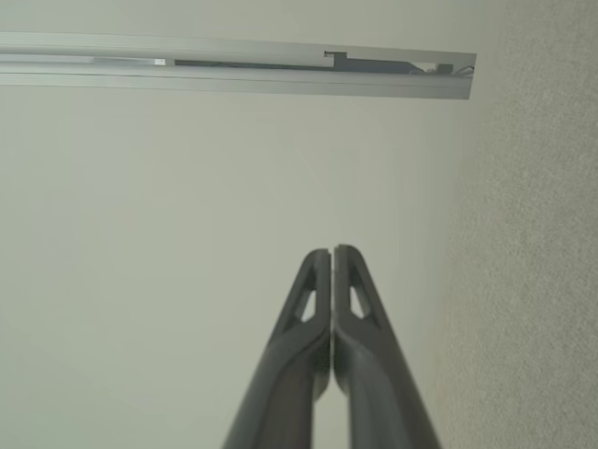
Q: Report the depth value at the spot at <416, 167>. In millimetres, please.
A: 761 mm
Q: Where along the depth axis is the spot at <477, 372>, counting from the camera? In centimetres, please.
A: 36.2 cm
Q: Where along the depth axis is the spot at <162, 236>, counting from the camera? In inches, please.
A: 33.5 in
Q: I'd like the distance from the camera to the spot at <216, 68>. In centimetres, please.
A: 68.2 cm
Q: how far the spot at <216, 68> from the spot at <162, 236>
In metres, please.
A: 0.332 m
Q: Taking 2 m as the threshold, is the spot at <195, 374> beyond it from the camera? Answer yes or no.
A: no
